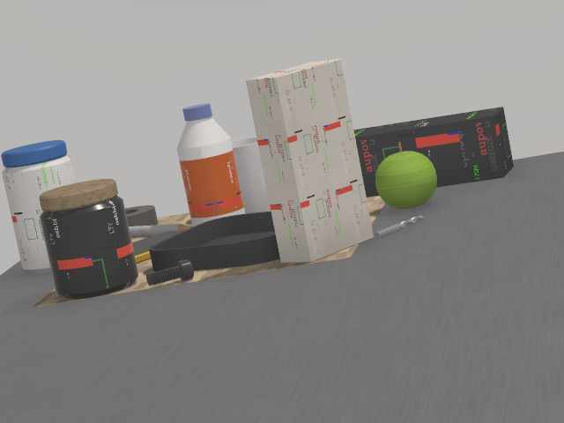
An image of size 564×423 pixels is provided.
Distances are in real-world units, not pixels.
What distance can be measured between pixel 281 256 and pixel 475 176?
335 millimetres

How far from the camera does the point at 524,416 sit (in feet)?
3.707

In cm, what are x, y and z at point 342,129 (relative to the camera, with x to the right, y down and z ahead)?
(5.6, -7.5, 177.9)

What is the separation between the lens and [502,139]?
2.033 meters

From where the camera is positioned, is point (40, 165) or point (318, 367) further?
point (40, 165)

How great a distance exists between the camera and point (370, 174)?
6.735ft

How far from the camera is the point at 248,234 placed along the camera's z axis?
194.4cm

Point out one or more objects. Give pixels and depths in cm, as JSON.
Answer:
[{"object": "bolt", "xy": [172, 273], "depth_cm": 176.5}, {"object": "tray", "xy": [220, 234], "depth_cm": 196.1}]

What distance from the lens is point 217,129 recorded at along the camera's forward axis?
6.676 ft

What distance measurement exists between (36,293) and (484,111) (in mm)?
525

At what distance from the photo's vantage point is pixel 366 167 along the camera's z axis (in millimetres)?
2052

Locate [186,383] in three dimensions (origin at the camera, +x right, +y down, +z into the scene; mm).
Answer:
(-68, 123, 1374)

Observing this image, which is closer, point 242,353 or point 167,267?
point 242,353

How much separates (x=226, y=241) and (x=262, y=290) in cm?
27.5

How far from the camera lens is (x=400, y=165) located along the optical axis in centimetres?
191.2

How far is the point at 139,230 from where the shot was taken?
2.082 metres

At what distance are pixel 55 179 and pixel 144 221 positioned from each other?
0.200 meters
